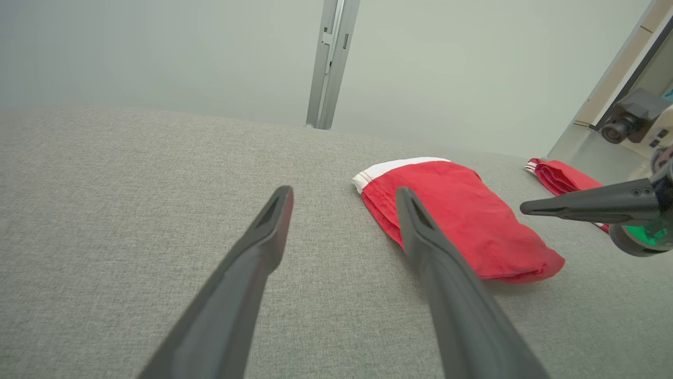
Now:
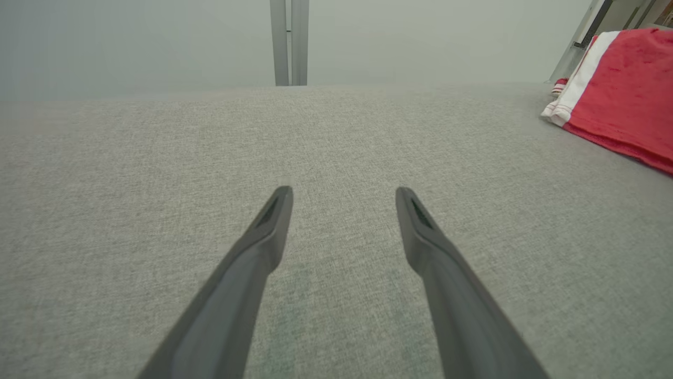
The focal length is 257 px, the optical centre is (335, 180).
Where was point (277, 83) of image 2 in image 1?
[308, 124]
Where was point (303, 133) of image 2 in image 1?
[324, 166]
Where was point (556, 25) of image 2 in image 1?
[555, 110]
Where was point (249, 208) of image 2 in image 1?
hidden
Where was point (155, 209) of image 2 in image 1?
[230, 194]
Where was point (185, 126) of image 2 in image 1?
[247, 147]
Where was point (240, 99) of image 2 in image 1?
[283, 134]
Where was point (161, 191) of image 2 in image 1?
[233, 184]
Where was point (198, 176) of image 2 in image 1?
[255, 180]
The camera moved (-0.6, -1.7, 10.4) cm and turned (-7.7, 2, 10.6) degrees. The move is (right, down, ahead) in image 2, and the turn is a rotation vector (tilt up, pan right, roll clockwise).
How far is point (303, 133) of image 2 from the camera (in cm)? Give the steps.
In image 1: (324, 166)
Lens distortion: small
Without the rotation = (324, 166) rotated by (7.7, -2, -10.6) degrees = (309, 134)
Parallax in x = 309 − 303 = 6 px, too small to triangulate
Depth by eye ≈ 23.1 cm
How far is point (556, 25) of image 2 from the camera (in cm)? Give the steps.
In image 1: (555, 110)
Lens distortion: too large to triangulate
Depth by eye ≈ 79.0 cm
